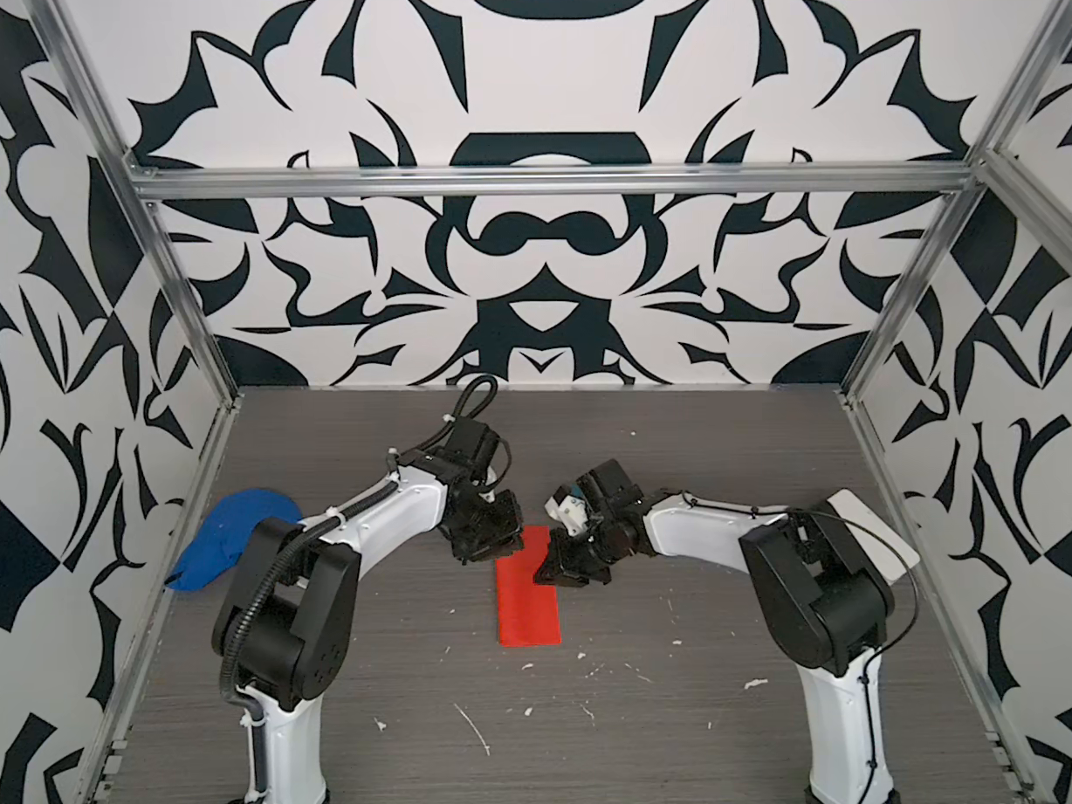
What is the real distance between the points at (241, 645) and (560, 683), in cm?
49.2
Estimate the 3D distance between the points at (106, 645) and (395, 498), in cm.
57.9
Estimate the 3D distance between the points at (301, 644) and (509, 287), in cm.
76.3
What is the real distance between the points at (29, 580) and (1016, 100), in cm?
138.4
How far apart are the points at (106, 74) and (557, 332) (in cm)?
74.3
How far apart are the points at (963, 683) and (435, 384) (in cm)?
96.4
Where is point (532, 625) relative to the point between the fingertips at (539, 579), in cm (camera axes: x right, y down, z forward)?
-1.0, 5.8, -4.4
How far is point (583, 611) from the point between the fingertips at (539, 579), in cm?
8.1
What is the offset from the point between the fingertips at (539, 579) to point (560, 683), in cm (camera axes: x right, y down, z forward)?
2.5, 12.4, -9.3
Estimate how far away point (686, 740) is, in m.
0.848
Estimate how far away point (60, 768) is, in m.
0.825
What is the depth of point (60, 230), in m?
0.831
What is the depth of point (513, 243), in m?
1.063
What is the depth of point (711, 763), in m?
0.827
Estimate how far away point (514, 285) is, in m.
1.117
